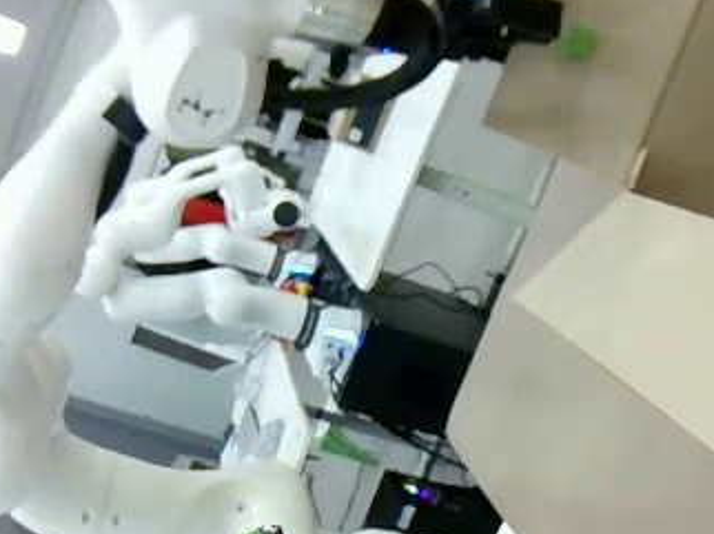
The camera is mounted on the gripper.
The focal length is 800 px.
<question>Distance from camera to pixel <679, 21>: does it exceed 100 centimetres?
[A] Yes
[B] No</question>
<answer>B</answer>
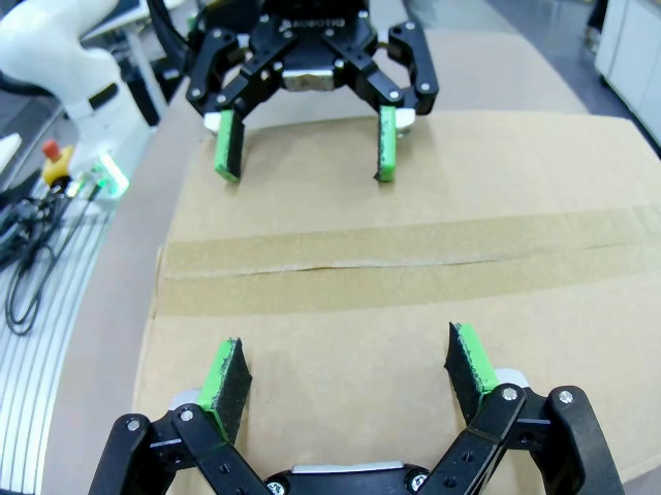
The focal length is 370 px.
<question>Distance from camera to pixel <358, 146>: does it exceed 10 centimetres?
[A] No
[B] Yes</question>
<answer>B</answer>
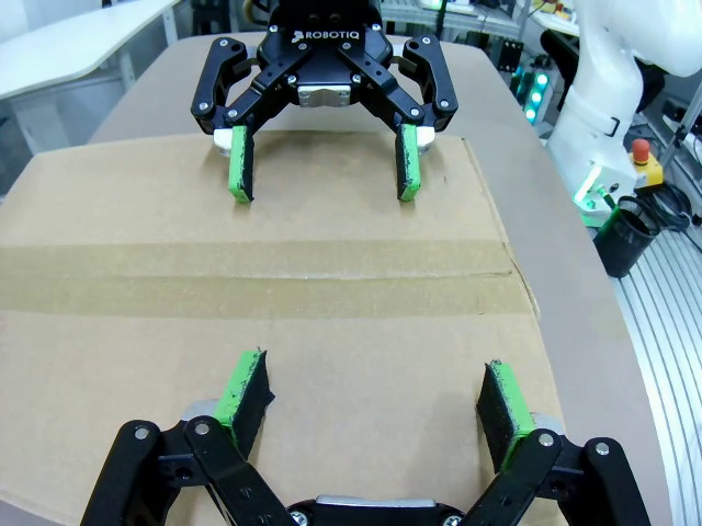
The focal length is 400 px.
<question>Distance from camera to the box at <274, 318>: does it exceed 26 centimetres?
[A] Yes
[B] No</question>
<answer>B</answer>
